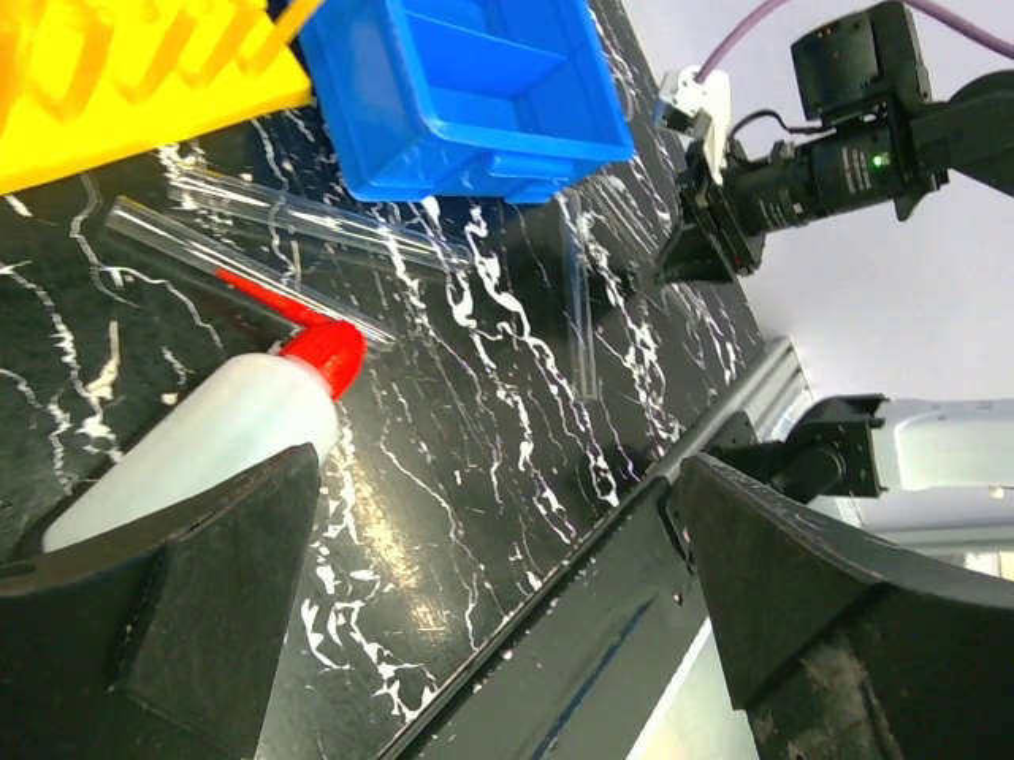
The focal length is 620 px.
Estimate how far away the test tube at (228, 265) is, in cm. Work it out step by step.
Physical size ≈ 14.8 cm
Endpoints: (111, 209), (394, 345)
Apparent size = sqrt((394 - 111)^2 + (345 - 209)^2) = 314 px
Distance = focal length * physical size / apparent size = 620 * 14.8 / 314 = 29.2 cm
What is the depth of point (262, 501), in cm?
11.4
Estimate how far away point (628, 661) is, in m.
0.43
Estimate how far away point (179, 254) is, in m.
0.28
